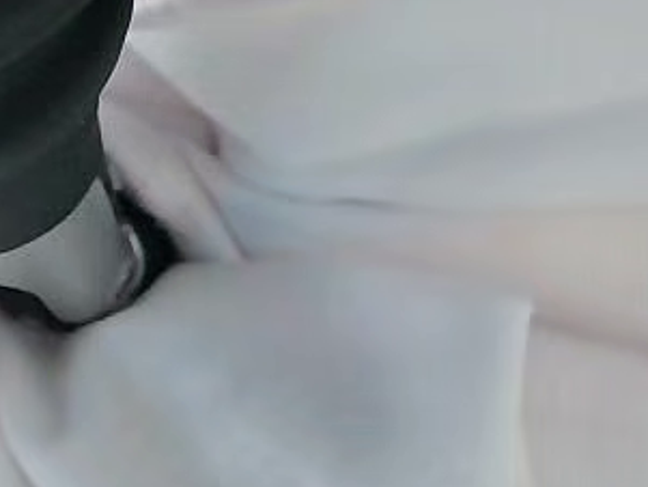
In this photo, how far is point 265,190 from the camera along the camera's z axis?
9.2 centimetres

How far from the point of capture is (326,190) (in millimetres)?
93

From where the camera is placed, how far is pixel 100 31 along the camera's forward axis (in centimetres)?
6.0

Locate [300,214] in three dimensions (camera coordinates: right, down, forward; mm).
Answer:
(-3, -4, 92)

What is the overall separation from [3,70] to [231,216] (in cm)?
4.2

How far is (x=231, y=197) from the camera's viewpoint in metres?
0.091

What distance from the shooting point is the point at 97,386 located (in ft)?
0.257

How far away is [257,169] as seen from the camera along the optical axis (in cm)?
9.1

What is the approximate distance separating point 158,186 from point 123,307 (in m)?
0.017

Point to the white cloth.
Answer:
[392, 404]

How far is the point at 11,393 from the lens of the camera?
7.7 cm

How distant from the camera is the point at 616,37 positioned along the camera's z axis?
10.6 centimetres

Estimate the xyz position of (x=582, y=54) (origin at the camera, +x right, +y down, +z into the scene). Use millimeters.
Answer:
(36, -27, 105)
